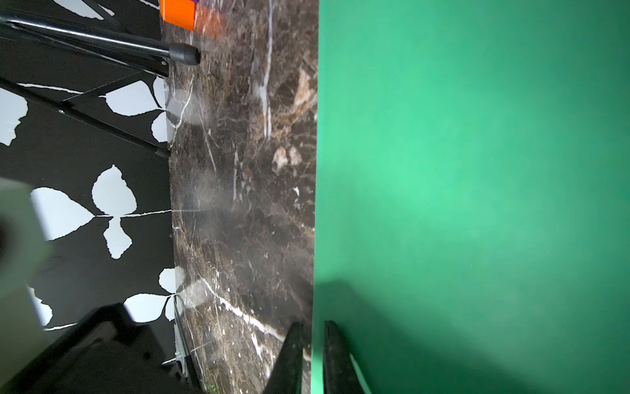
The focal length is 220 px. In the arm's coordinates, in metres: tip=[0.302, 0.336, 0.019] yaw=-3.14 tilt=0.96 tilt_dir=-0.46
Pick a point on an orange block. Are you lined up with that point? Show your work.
Orange block: pixel (171, 17)
Going straight down, the gripper lands at: (326, 321)
Offset right in the image ≈ -0.212 m
Offset up in the image ≈ 0.215 m
Image right, in the arm's axes = (cos(yaw), sin(yaw)) = (cos(-3.14), sin(-3.14)) = (-1.000, -0.002)
Image up, in the arm's axes = (-sin(yaw), cos(yaw)) = (0.002, -1.000)
Move = offset right * image right + offset up * image up = -0.212 * (-1.000, -0.002) + 0.215 * (0.002, -1.000) = (0.212, -0.215) m
Target = tip + move = (0.302, 0.336) + (0.212, -0.215) = (0.514, 0.121) m
Length of the move = sqrt(0.212^2 + (-0.215)^2) = 0.302 m
Lined up (within 0.02 m)? 0.302 >= 0.02, so no
